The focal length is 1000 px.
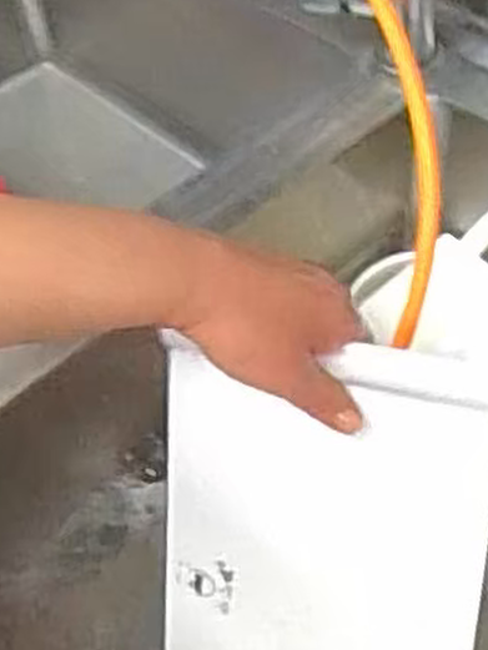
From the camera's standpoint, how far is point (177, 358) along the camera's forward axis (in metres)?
0.530

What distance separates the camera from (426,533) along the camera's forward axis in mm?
529

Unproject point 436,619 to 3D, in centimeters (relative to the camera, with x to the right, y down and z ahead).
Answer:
(10.3, 15.7, 54.4)

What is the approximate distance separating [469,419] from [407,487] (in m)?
0.055

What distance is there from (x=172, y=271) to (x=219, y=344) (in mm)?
43

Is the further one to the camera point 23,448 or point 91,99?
point 91,99

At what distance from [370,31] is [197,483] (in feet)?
1.314

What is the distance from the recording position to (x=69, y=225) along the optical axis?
1.391 ft

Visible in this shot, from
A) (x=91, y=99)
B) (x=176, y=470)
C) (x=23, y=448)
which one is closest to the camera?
(x=176, y=470)

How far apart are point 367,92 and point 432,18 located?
7.7 centimetres

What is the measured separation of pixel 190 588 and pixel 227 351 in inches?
7.53

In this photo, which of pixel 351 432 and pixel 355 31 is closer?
pixel 351 432

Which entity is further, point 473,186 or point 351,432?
point 473,186

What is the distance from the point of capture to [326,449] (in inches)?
20.86

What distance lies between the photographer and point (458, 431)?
0.496m

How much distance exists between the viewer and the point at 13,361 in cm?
59.7

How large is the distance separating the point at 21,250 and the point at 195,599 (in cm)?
26.7

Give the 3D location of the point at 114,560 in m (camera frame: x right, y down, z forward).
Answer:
(-0.086, 0.156, 0.690)

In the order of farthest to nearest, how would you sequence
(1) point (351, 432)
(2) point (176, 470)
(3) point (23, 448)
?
(3) point (23, 448) > (2) point (176, 470) > (1) point (351, 432)

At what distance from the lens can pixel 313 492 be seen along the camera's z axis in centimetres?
54.1

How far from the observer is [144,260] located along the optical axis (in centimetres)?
42.9

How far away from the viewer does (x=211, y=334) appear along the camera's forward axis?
45.2 centimetres

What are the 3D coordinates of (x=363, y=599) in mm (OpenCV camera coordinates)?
(65, 148, 553)
